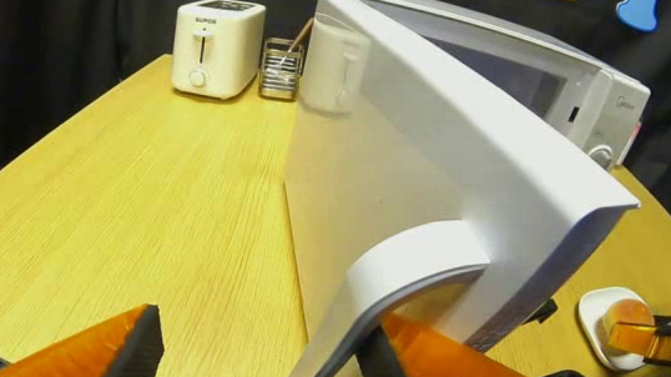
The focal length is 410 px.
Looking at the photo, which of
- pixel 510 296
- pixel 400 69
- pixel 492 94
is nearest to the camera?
pixel 510 296

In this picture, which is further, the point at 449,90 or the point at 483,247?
the point at 449,90

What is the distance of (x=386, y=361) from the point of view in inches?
4.39

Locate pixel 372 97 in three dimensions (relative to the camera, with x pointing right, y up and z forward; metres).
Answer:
(0.020, 0.052, 0.200)

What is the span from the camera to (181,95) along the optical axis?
0.591 meters

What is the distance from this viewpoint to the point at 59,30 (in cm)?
54.8

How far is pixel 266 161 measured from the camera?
48.5 cm

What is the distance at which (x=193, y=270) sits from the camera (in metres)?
0.308

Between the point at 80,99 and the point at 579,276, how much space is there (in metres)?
0.941

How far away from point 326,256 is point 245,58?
0.455m

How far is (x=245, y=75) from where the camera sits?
0.623m

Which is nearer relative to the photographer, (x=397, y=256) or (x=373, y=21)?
(x=397, y=256)

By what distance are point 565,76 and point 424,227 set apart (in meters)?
0.376

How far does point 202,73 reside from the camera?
56.1 centimetres

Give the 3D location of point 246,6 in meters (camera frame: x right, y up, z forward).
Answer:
(-0.148, 0.362, 0.622)

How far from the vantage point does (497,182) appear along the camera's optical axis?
10.9 centimetres

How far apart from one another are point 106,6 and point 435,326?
86.0cm

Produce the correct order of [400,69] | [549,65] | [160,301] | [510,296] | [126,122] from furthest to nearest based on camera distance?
[126,122], [549,65], [160,301], [400,69], [510,296]

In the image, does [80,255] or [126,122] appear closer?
[80,255]

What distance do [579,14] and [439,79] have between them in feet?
2.784

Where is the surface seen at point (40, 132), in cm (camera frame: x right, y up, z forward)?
(-55.1, 10.6, 59.6)

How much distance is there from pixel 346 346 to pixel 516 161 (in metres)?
0.087

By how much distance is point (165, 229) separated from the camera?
0.338 metres
